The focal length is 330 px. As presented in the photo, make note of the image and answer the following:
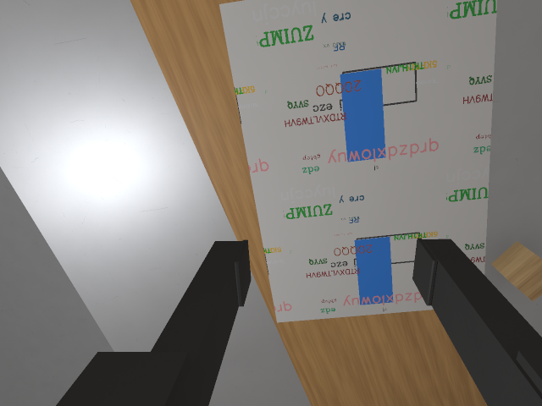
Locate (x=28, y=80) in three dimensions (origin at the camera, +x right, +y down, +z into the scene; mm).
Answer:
(-204, -104, 300)

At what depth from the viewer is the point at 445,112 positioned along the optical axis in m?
0.259

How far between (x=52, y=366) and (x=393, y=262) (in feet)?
5.656

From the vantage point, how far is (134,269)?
0.346m

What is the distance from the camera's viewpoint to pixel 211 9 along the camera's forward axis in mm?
261

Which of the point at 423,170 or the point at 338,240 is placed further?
the point at 338,240

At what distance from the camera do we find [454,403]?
34.9cm

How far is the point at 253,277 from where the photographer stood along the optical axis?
332mm

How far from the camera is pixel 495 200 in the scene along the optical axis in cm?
27.5

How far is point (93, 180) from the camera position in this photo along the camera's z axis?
0.321m

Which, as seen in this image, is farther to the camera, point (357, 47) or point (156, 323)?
point (156, 323)

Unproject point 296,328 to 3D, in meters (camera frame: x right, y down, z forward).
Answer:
(0.028, 0.133, 0.344)

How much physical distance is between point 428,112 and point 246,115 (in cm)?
15.4

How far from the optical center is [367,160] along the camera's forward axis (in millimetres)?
280

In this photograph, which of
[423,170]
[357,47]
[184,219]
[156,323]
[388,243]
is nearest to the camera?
[357,47]

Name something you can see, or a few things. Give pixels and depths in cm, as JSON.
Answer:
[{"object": "cube", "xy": [526, 271], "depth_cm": 25.9}]

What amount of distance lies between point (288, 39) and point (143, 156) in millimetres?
163
